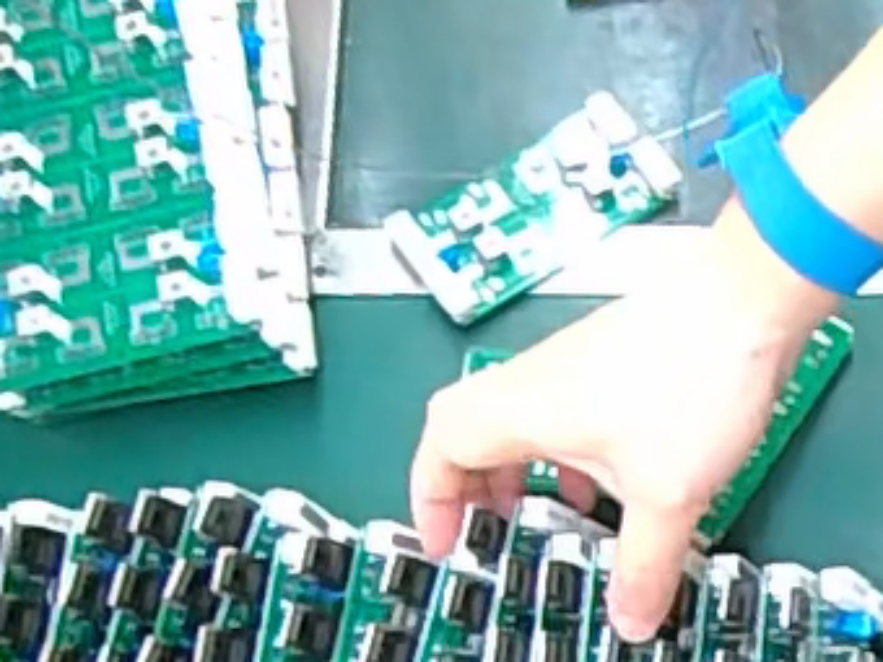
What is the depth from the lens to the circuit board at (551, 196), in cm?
57.3
